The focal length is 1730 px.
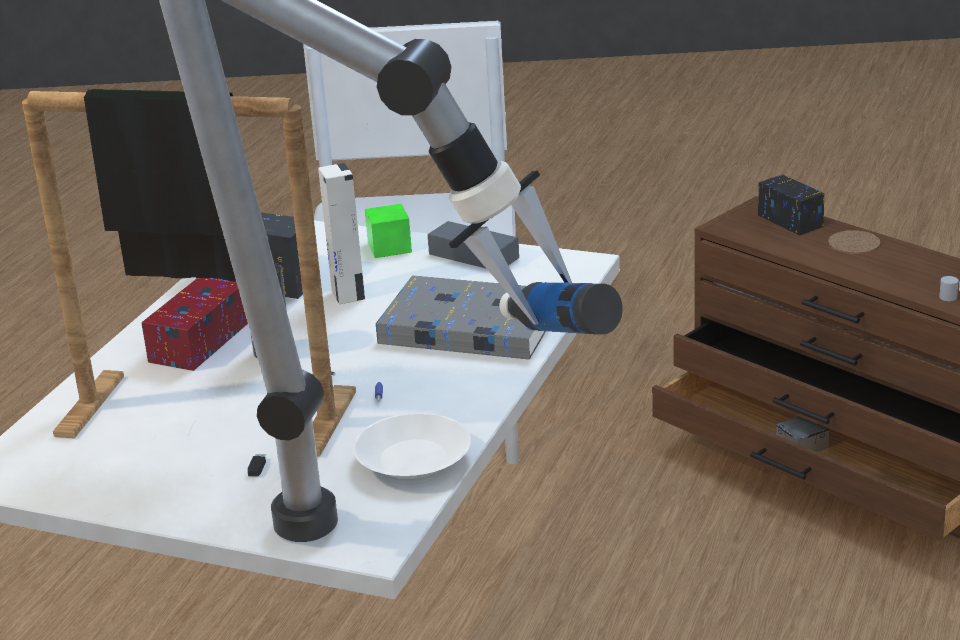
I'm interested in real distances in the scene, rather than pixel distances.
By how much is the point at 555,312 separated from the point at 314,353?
0.506 m

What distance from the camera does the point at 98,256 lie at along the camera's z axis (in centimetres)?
474.1

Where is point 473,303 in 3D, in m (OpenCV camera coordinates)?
(-0.009, -0.023, 2.432)

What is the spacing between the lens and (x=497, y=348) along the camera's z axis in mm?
2354

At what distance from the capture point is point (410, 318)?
240.3 centimetres

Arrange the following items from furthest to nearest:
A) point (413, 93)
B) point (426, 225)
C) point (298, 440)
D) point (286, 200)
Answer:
point (286, 200), point (426, 225), point (298, 440), point (413, 93)

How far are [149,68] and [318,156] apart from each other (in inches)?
93.35

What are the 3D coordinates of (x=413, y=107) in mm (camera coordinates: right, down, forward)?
(-65, -207, 1678)

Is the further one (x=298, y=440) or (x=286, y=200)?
(x=286, y=200)

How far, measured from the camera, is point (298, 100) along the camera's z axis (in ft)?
18.807

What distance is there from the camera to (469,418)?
221.9 cm

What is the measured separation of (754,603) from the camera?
3.220m

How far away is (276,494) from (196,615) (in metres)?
1.283

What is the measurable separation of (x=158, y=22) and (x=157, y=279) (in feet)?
5.233

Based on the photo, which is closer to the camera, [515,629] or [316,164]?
[515,629]

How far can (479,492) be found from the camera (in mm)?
3602

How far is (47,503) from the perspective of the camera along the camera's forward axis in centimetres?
210.1
